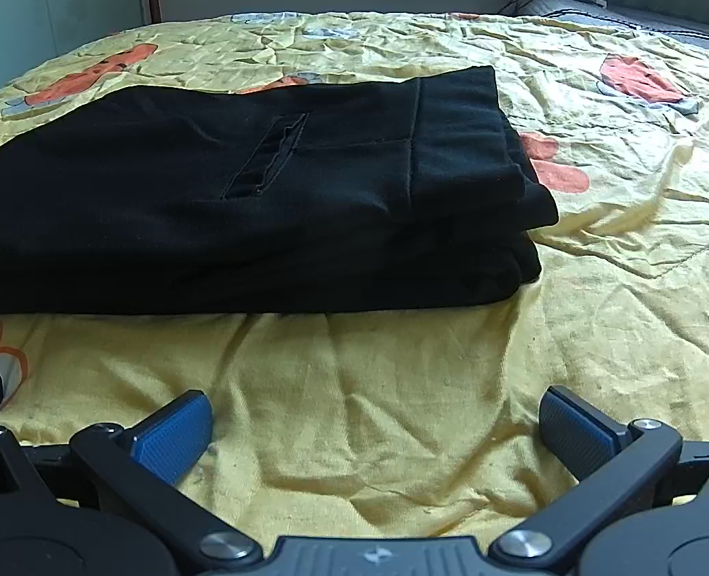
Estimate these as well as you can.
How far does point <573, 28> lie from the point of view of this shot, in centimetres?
roughly 56.1 centimetres

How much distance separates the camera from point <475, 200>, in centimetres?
roughly 17.5 centimetres

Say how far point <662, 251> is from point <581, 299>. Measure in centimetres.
roughly 6.4 centimetres

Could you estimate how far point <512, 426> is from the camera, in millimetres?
roughly 149 millimetres

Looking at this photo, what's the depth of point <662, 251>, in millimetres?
roughly 209 millimetres

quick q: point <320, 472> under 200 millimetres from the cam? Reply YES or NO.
YES

